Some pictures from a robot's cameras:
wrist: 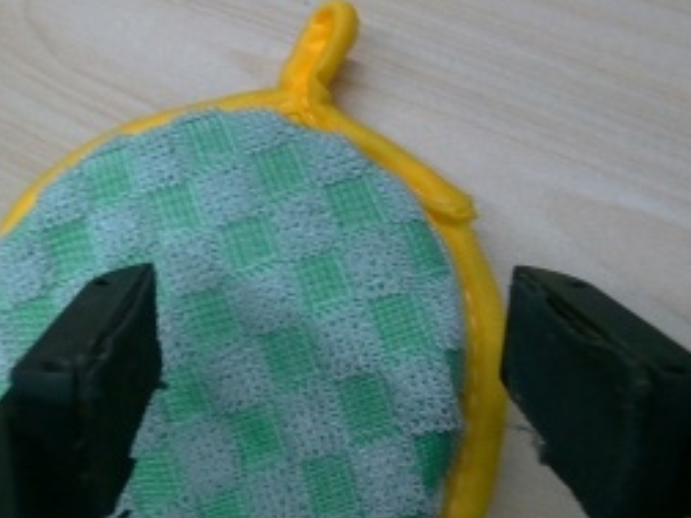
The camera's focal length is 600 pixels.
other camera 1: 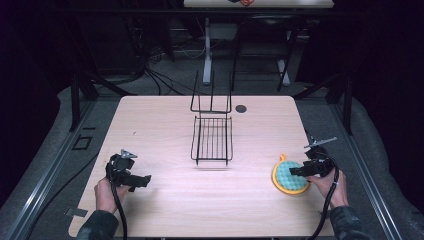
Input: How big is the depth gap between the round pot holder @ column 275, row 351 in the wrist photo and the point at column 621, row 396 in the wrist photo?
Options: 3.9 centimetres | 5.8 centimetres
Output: 3.9 centimetres
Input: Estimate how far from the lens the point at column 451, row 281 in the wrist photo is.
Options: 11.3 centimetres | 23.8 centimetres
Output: 11.3 centimetres
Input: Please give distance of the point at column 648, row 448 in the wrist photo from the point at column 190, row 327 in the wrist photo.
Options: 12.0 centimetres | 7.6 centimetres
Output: 7.6 centimetres
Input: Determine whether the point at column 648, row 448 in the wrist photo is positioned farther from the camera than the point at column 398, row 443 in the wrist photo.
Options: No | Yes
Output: No
